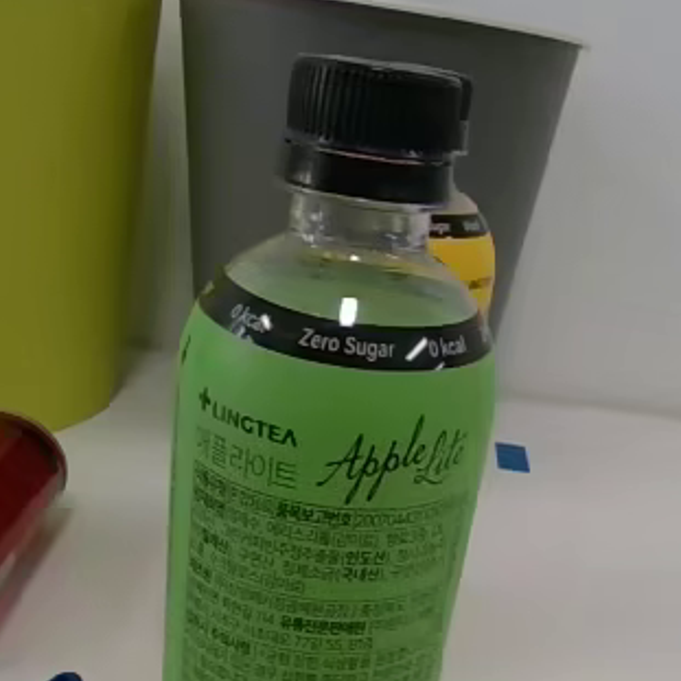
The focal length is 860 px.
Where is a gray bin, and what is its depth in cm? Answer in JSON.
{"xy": [237, 60], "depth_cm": 36.3}
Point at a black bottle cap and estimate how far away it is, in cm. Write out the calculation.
Position in the image: (362, 128)
Opposite edges: (287, 120), (459, 140)
Span in the image = √((459 - 287)² + (140 - 120)²) = 173 px
Actual span ≈ 2.9 cm
Depth = focal length × actual span / span in the image = 860 × 2.9 / 173 = 14.4 cm
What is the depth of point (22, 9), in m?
0.35
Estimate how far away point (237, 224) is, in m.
0.40
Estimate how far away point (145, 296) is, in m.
0.57
